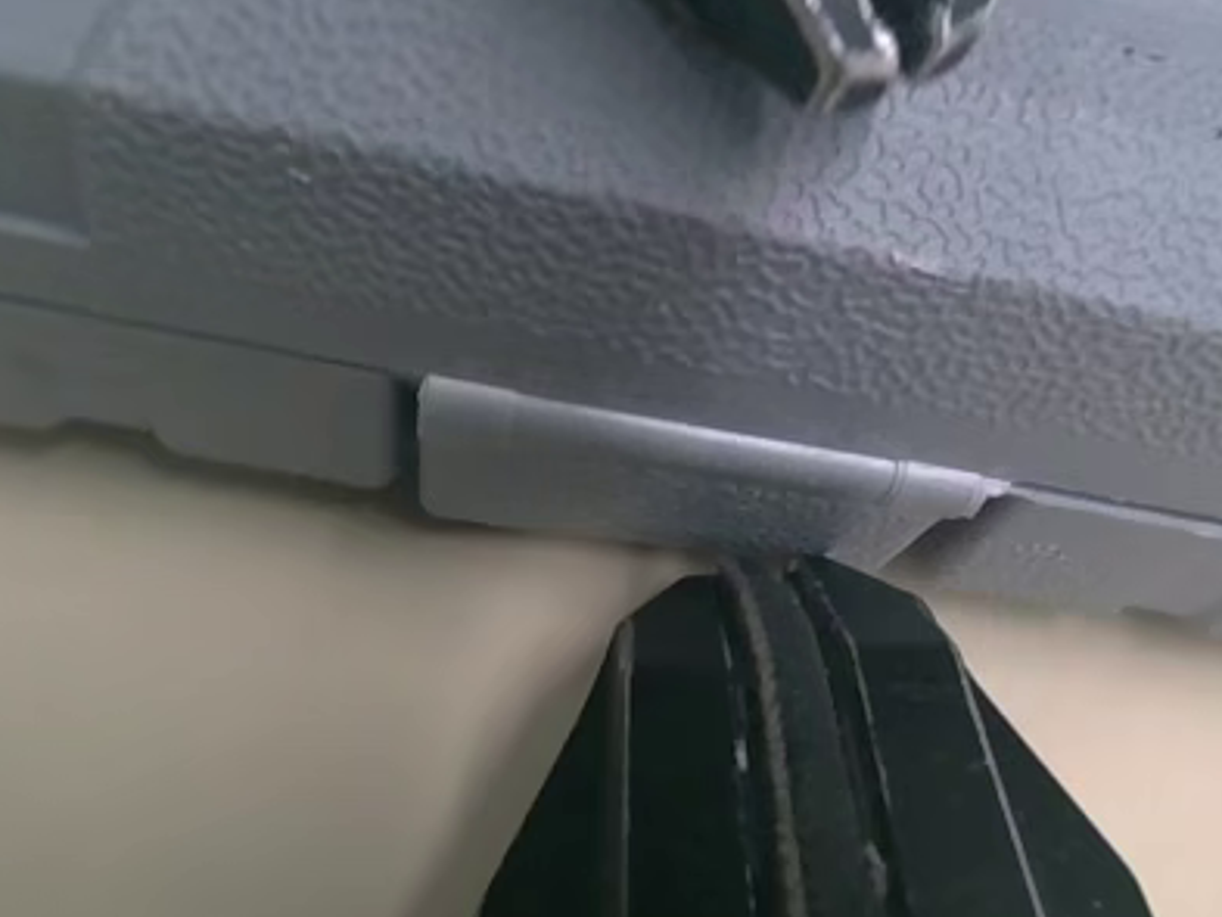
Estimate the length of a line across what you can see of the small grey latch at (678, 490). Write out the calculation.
Real span: about 3.6 cm
Endpoints: (418, 443), (920, 534)
Span in the image = sqrt((920 - 418)^2 + (534 - 443)^2) = 510 px
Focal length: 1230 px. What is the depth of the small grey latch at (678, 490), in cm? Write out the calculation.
Depth = focal length * real span / span in the image = 1230 * 3.6 / 510 = 8.7 cm
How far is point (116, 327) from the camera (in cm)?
7.6
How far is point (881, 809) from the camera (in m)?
0.064
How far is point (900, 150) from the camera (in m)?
0.071
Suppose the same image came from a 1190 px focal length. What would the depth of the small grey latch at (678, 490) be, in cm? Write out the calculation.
Depth = focal length * real span / span in the image = 1190 * 3.6 / 510 = 8.4 cm
